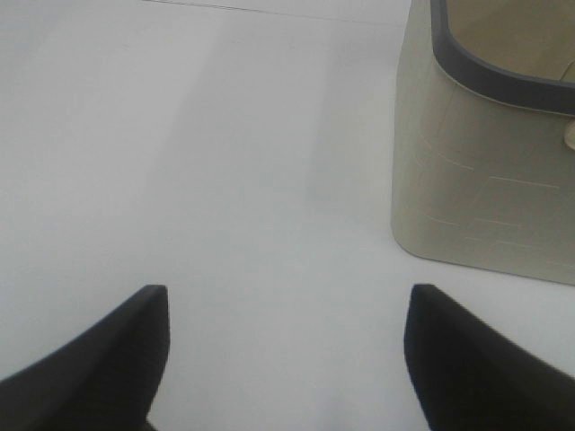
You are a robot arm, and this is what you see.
### Measured only along the gripper's pointing direction, how far away from the fingertips is the beige basket at pixel (483, 162)?
20.0 centimetres.

### Give me the side offset to the beige basket at pixel (483, 162), measured from the fingertips.
Right 14.1 centimetres.

